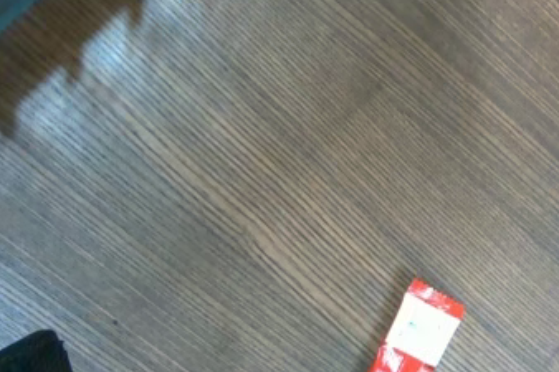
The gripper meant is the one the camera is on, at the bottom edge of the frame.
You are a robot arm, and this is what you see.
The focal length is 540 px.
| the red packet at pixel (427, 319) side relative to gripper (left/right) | right |
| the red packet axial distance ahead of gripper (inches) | 5 |
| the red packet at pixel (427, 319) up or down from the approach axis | down |
